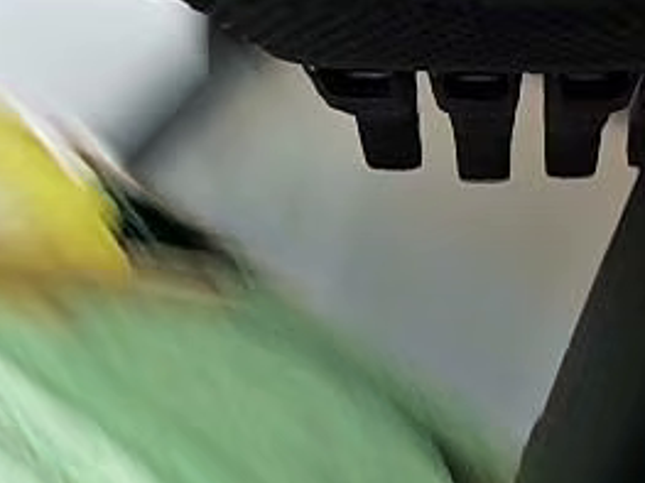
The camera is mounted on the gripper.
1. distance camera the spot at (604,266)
The camera is 0.065 m from the spot at (604,266).
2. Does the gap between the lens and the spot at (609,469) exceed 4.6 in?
nope
